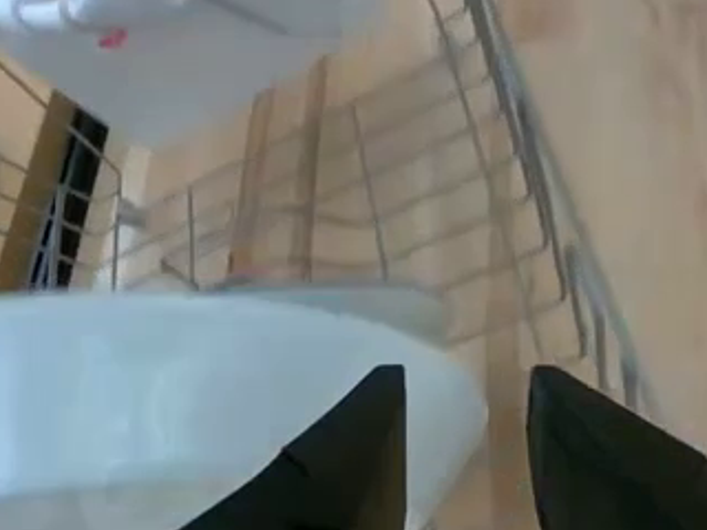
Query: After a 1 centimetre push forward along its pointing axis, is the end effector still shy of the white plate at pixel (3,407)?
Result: Yes.
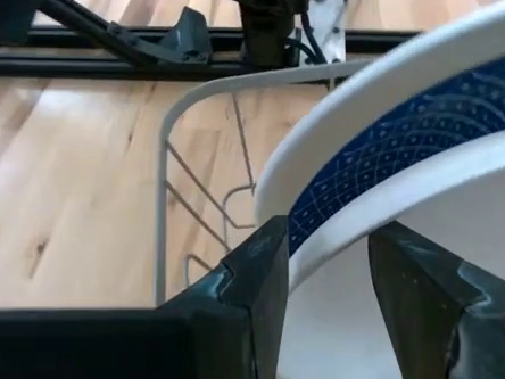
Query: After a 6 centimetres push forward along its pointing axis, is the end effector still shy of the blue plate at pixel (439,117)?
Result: No.
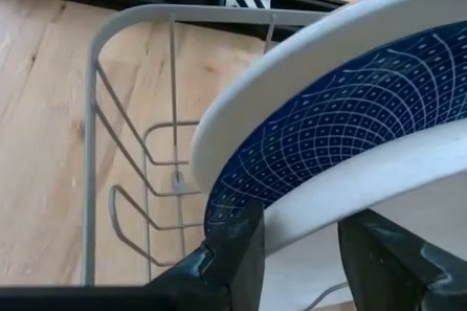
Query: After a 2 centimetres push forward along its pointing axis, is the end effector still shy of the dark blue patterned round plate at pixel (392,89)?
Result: Yes.
